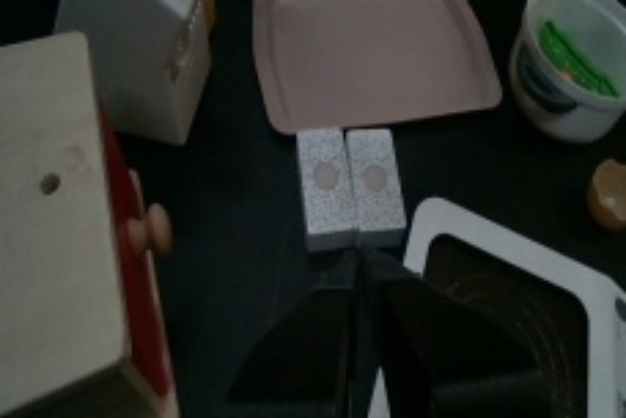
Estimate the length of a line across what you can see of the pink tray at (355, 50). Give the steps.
Actual size: about 24.6 cm
Edges: (257, 58), (484, 38)
Apparent size = sqrt((484 - 257)^2 + (58 - 38)^2) = 228 px
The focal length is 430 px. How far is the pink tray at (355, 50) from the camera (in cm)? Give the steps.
Depth = focal length * actual size / apparent size = 430 * 24.6 / 228 = 46.4 cm
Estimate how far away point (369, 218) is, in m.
0.340
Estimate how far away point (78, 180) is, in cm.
21.4
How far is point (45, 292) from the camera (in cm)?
19.0
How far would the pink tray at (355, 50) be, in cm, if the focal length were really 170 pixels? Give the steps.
Depth = focal length * actual size / apparent size = 170 * 24.6 / 228 = 18.3 cm
